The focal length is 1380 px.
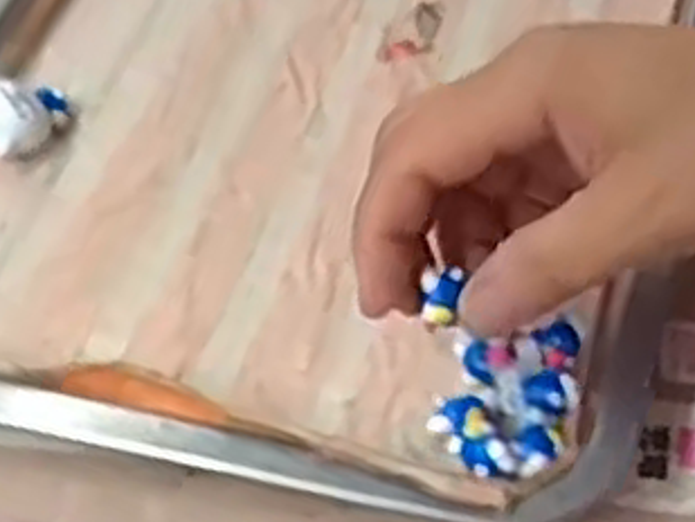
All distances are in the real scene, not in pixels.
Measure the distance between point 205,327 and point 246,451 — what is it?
0.217ft

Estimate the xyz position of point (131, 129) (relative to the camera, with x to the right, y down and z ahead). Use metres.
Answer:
(-0.076, -0.046, 0.501)

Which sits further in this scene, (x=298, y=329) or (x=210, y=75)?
(x=210, y=75)

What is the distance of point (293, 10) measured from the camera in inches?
20.98

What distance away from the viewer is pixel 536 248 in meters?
0.353

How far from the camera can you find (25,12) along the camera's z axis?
53.1 centimetres

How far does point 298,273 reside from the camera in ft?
1.478

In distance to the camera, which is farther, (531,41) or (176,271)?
(176,271)

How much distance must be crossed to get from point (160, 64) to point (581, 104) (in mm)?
223

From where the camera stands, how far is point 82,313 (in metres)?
0.450

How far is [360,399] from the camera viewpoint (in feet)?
1.372

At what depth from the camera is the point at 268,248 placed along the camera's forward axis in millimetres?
459

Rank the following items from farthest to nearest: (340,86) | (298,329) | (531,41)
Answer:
(340,86) > (298,329) > (531,41)

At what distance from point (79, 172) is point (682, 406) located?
221mm

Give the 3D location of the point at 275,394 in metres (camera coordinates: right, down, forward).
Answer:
(-0.021, 0.041, 0.423)

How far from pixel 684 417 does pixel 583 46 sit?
12.5 centimetres

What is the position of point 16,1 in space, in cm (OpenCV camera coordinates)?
(-12.2, -9.7, 53.3)

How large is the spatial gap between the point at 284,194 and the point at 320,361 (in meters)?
0.072

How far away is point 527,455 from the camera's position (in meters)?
0.384

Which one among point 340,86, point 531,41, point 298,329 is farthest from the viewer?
point 340,86

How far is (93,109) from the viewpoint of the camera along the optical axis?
0.506 meters

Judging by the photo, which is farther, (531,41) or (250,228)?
(250,228)

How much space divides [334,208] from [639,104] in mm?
152
